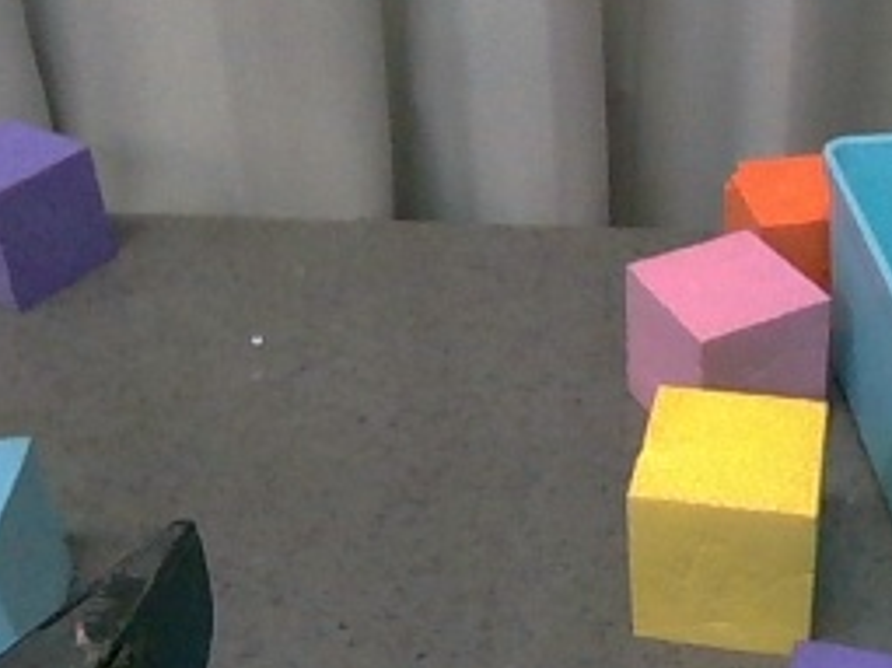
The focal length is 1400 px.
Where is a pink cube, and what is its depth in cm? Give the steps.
Position in the image: (725, 316)
Edge pixels: (629, 320), (828, 312)
Size in pixels = √((828 − 629)² + (320 − 312)²) = 199 px
Real size ≈ 7.6 cm
Distance = focal length × real size / size in pixels = 1400 × 7.6 / 199 = 53.5 cm
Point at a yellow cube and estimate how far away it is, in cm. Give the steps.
Position in the image: (725, 484)
Edge pixels: (712, 644), (732, 393)
Size in pixels = √((732 − 712)² + (644 − 393)²) = 252 px
Real size ≈ 8.1 cm
Distance = focal length × real size / size in pixels = 1400 × 8.1 / 252 = 45.0 cm
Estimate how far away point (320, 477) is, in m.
0.53
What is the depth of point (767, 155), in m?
0.70
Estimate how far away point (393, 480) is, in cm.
52.6
